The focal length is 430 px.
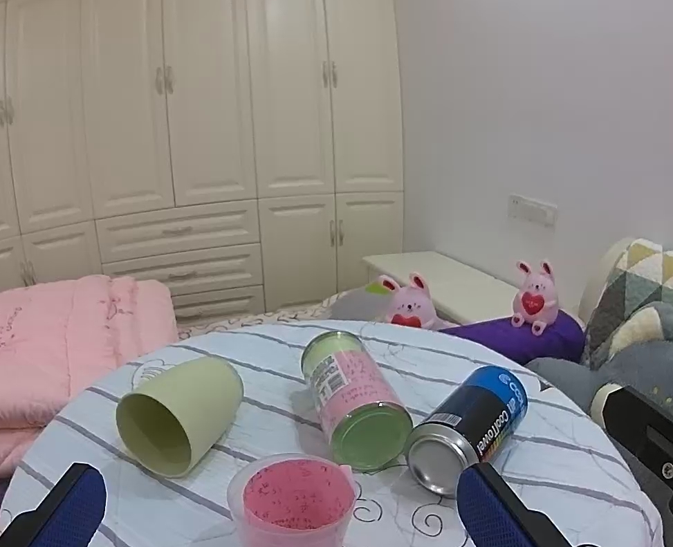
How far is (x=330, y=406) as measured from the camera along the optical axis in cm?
31.4

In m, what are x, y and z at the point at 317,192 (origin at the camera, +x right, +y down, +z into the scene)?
(-0.088, -0.410, 2.134)

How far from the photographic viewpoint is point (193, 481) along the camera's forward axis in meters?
0.29

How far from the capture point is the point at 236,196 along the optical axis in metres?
1.99

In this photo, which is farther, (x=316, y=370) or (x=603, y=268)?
(x=603, y=268)

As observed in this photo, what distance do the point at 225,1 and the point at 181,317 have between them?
1618 millimetres

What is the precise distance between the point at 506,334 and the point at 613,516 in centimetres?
67.2

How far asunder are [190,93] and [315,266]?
1078 millimetres

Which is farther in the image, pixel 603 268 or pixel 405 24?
pixel 405 24

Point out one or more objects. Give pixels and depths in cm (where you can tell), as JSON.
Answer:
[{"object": "folded pink quilt", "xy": [11, 366], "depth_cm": 74.1}, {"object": "pale green cup", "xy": [177, 418]}, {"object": "black-and-blue can", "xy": [471, 428], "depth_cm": 27.1}, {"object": "pink-and-green canister", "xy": [353, 400], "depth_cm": 30.2}, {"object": "pink cup", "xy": [291, 528]}]

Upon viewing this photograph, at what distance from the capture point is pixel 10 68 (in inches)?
55.32

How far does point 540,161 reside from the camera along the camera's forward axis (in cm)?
133.7

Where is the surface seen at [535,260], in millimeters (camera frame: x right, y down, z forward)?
(718, -70, 1423)

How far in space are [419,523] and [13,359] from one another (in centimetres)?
96.1

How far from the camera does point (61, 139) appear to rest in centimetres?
160.5

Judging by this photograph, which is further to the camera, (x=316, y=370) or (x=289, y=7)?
(x=289, y=7)

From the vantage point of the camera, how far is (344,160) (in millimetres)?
2138

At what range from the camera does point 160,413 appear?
0.34 metres
